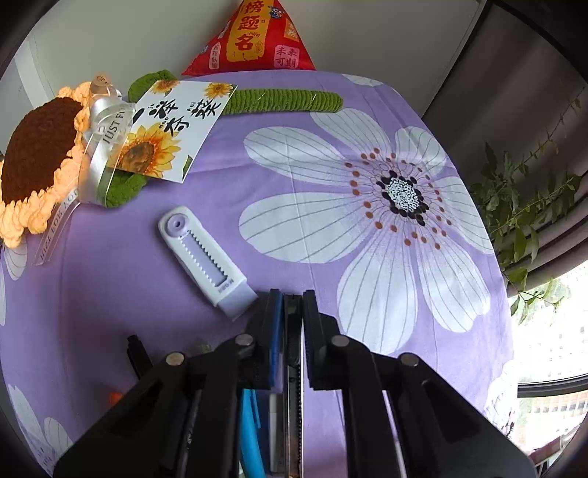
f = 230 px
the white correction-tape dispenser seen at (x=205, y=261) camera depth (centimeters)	11.5
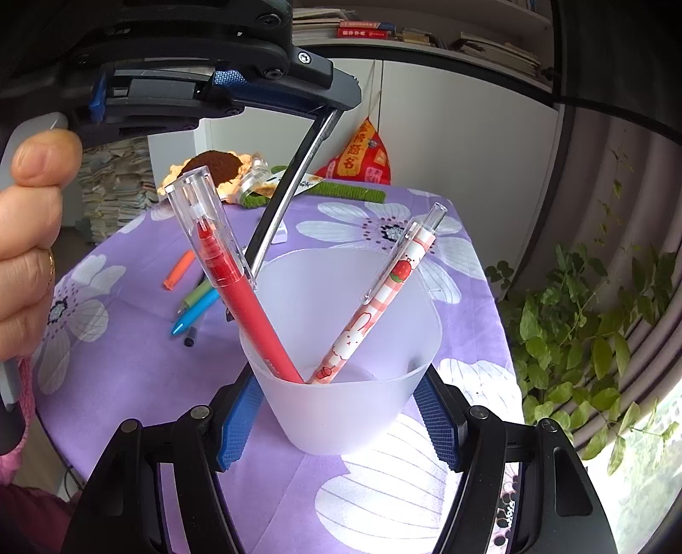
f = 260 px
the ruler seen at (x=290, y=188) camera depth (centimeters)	9.2
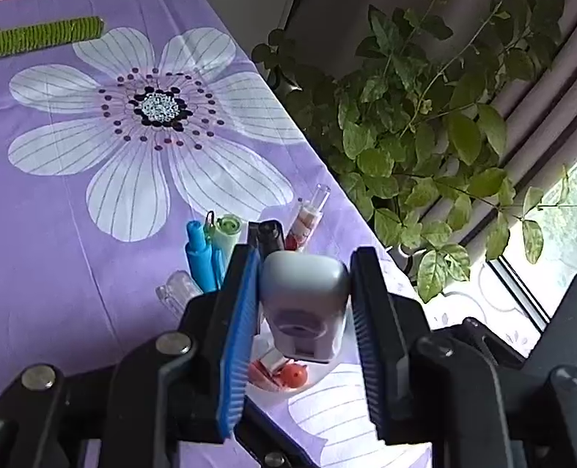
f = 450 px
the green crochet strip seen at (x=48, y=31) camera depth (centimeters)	33.6
